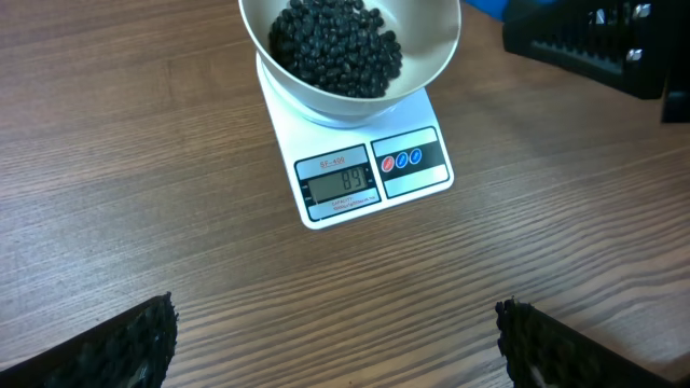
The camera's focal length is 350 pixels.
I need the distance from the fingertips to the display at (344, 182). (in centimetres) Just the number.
22.3
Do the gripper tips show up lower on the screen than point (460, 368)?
no
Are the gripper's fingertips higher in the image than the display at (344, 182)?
no
